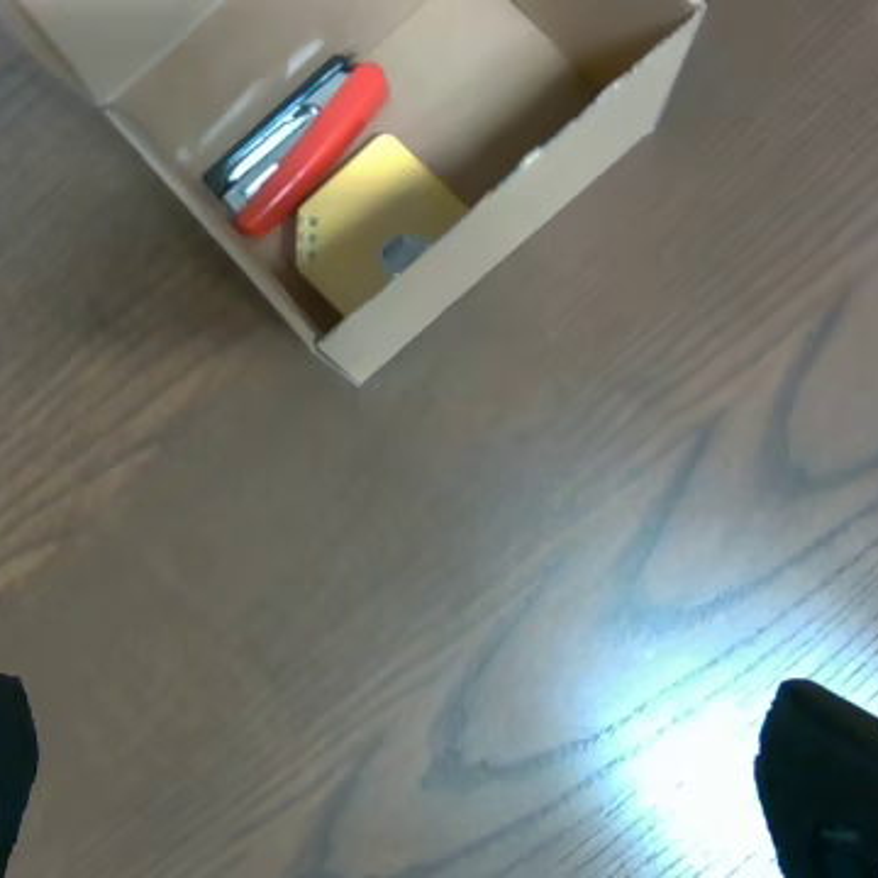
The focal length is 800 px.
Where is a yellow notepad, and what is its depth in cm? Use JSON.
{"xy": [386, 208], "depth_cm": 39.0}
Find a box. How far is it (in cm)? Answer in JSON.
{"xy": [532, 81], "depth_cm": 39.5}
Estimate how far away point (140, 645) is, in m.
0.405
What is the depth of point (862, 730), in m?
0.078
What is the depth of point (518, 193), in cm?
31.3
